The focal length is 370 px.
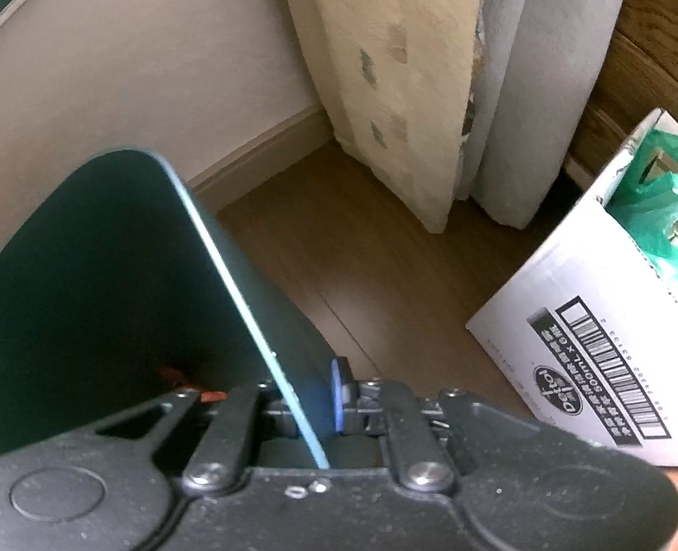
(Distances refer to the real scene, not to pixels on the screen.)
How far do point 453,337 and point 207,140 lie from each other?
29.5 centimetres

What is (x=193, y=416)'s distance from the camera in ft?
0.25

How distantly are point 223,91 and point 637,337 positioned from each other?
34.6 cm

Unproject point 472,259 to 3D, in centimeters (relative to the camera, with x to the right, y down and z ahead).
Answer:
(13.3, -1.6, 35.3)

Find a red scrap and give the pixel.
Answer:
(179, 375)

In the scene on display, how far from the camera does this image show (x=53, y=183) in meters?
0.23

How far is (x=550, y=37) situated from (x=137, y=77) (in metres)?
0.29

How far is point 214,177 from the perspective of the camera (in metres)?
0.35

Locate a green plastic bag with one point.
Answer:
(666, 238)

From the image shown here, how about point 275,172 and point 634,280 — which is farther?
point 275,172

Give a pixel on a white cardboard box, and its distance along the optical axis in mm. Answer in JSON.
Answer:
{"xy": [577, 338], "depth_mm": 184}

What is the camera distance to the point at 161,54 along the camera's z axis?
0.22 meters

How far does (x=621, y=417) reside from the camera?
0.17 metres

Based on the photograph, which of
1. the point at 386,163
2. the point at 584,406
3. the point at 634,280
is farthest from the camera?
the point at 386,163

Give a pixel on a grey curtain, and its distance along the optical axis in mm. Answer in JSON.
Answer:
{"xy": [542, 79], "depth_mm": 197}

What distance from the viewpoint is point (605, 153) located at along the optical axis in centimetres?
22.3

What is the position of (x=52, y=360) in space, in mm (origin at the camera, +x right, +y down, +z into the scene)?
(-184, 55, 179)

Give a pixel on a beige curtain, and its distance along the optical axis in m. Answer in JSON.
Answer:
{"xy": [402, 89], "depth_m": 0.209}

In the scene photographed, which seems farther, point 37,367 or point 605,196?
point 37,367

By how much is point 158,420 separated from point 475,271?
13.00 inches

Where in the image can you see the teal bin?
(79, 289)

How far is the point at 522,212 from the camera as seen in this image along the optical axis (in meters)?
0.33

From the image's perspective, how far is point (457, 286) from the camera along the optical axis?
34.4 cm
